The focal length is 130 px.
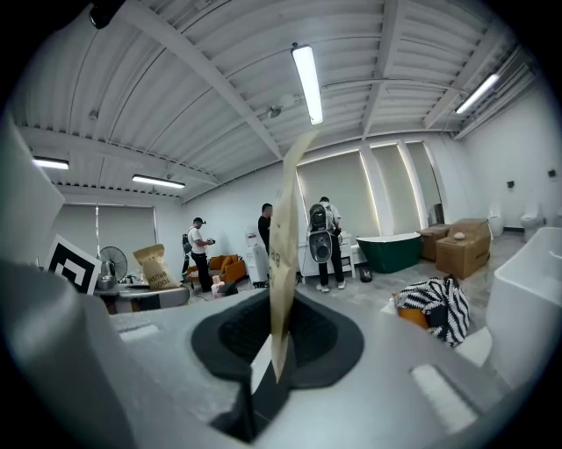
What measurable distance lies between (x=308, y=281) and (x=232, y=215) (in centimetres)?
257.7

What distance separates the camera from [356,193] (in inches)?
107.11

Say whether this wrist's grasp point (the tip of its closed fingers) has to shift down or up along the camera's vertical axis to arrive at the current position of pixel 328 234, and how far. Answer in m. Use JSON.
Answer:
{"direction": "down", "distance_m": 0.093}

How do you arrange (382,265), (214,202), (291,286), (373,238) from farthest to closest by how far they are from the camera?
(214,202), (373,238), (382,265), (291,286)

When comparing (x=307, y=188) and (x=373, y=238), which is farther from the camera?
(x=307, y=188)

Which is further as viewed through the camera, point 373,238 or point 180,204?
point 180,204

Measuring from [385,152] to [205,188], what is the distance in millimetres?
4972

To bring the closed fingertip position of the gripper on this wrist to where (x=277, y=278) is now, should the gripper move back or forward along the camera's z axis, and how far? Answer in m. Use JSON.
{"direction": "back", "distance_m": 0.020}

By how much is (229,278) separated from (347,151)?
4.053 metres

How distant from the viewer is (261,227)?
2481 mm

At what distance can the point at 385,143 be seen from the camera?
2.395 meters

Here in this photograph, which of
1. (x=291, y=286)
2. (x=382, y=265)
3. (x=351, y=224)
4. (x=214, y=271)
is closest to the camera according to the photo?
(x=291, y=286)

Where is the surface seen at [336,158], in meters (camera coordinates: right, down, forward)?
(1.304, -1.579, 2.830)

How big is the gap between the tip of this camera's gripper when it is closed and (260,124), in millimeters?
2496

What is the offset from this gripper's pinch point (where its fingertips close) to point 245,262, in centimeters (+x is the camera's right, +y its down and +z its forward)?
(-97.9, 98.1, 333.4)

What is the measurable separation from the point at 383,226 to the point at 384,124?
2303mm

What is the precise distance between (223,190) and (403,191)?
465.9cm

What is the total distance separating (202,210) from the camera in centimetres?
387.7

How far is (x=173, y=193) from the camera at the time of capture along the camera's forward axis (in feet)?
11.830

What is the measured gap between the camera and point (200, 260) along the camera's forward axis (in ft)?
8.734

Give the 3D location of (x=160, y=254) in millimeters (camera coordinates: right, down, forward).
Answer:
(-180, 45, 153)

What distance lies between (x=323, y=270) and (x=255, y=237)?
5.697 feet

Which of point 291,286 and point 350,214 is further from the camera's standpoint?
point 350,214

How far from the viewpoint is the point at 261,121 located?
188.9 centimetres

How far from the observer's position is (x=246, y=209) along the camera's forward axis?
341.2cm

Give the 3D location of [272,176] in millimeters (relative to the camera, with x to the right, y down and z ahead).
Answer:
(-232, -1201, 3206)

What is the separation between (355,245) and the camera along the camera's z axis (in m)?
2.580
